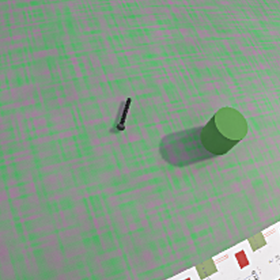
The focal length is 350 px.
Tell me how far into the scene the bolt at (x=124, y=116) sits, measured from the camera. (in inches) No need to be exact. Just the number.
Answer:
12
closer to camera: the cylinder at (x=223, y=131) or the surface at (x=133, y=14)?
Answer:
cylinder at (x=223, y=131)
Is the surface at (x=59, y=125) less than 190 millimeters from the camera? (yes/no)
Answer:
No
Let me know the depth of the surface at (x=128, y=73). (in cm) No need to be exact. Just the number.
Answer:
33
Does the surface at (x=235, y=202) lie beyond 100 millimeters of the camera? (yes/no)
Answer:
Yes
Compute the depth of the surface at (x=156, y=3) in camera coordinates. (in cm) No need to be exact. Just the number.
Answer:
39
